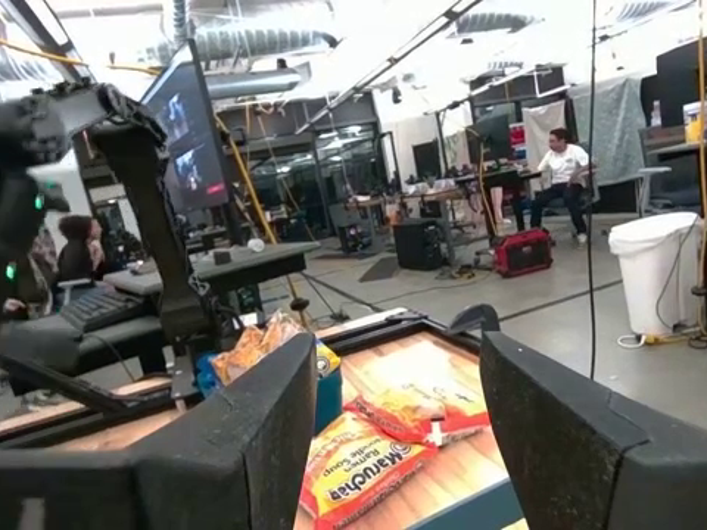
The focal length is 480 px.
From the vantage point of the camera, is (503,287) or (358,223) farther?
(358,223)

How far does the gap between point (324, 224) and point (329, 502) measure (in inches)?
214.68

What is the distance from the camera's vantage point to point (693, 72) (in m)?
2.430

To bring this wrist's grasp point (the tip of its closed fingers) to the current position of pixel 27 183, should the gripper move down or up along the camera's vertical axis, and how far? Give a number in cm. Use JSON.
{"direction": "up", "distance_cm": 8.4}

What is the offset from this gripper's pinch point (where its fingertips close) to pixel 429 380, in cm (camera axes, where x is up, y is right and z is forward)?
(-13.8, 9.1, 53.6)

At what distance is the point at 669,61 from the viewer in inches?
103.30

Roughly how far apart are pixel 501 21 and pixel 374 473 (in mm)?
5611

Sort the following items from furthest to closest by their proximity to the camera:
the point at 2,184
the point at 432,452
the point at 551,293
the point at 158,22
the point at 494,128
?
the point at 494,128 → the point at 158,22 → the point at 551,293 → the point at 432,452 → the point at 2,184

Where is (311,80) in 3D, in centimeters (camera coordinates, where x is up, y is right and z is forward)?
(215.8, -48.7, 556.7)

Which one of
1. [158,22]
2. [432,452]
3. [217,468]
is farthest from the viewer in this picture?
[158,22]

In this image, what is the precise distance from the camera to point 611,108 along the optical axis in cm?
459.8

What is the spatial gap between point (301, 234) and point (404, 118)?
1.859 meters

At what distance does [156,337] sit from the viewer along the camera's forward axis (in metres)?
1.044

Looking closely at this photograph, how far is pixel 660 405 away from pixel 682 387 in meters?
0.189

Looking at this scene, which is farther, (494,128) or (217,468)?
(494,128)

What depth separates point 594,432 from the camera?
6.2 cm

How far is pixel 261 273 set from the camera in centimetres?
123.1

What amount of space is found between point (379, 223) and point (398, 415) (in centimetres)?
539.2

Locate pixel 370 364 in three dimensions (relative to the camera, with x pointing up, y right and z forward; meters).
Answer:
(-0.156, 0.027, 0.745)

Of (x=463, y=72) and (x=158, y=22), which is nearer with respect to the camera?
(x=158, y=22)

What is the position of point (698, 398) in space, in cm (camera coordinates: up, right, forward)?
(-53.5, 138.7, 186.9)

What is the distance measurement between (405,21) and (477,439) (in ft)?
17.408

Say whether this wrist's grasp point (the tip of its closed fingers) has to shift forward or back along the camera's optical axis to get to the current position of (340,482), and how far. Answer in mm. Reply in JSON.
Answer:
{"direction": "forward", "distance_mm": 295}

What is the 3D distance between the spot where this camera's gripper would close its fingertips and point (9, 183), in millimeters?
388

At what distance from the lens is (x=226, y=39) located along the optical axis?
431.9 centimetres

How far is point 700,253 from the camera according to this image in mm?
2300

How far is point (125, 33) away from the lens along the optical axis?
3929 millimetres
